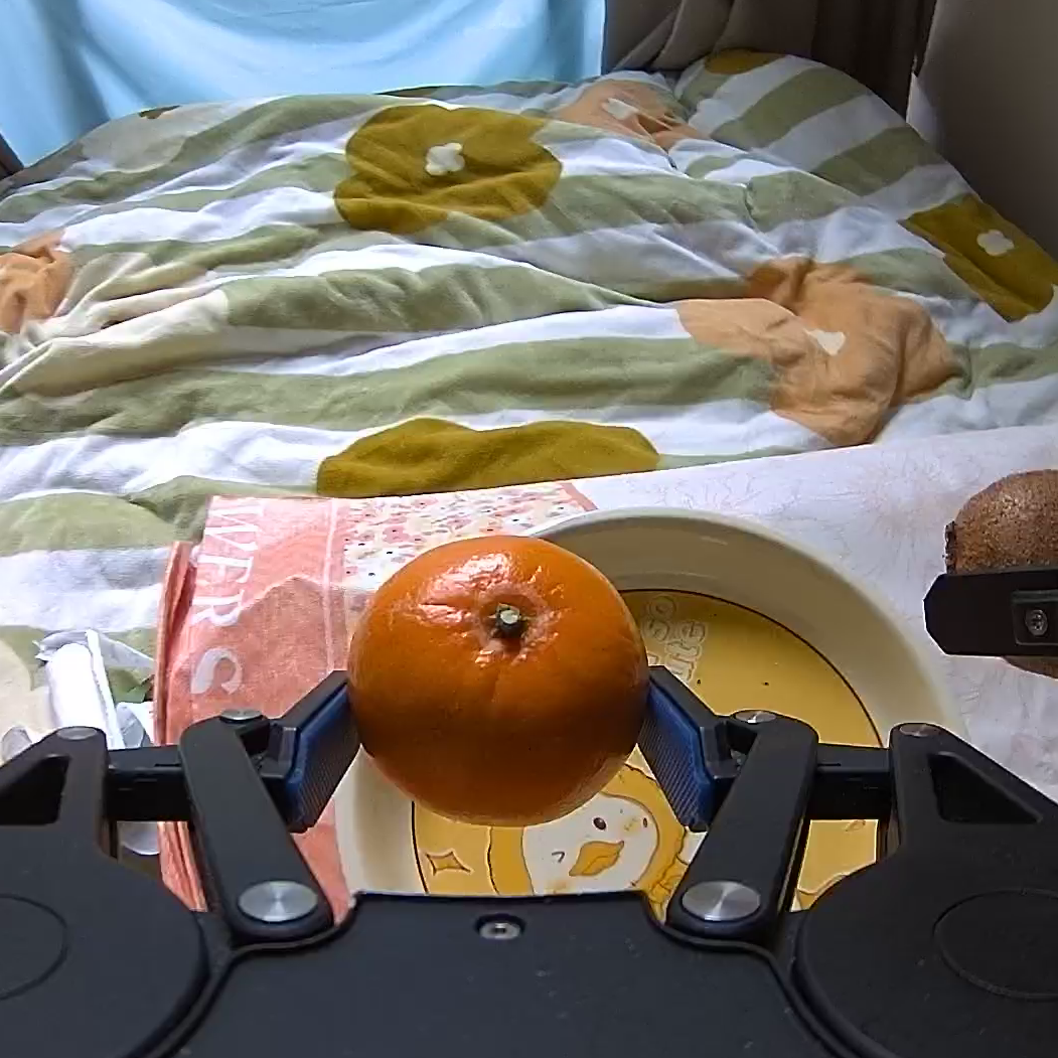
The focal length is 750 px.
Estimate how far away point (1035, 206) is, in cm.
92.4
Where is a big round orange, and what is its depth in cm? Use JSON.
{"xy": [497, 659], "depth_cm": 11.7}
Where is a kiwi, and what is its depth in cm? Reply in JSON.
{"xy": [1028, 518], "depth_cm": 13.4}
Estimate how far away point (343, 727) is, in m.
0.123
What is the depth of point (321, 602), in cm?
27.9
